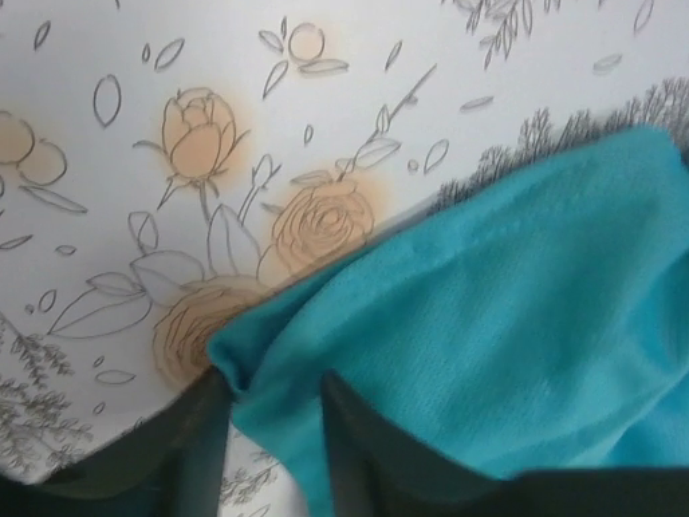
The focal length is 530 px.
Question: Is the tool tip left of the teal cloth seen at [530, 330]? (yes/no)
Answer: Yes

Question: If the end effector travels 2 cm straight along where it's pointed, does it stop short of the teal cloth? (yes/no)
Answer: No

